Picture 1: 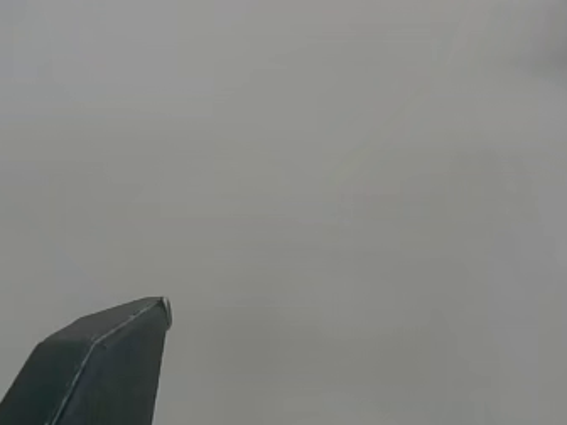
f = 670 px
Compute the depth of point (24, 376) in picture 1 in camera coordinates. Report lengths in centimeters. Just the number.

6.9

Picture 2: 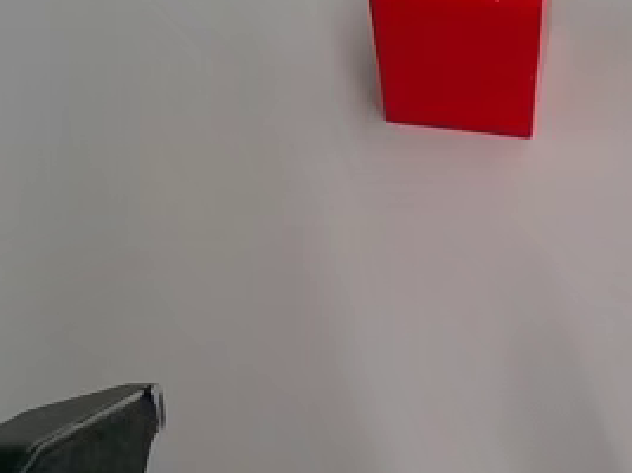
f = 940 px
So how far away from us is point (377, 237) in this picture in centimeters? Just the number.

17.9

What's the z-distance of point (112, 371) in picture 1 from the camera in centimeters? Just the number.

7.6

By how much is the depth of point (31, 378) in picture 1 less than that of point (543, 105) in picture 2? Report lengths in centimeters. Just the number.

12.2

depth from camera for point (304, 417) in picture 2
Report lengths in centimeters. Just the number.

15.7

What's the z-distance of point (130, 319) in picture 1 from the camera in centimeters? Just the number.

8.5

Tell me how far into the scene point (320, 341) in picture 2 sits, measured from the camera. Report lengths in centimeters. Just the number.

16.6

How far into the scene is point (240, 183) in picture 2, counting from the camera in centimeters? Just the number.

19.2

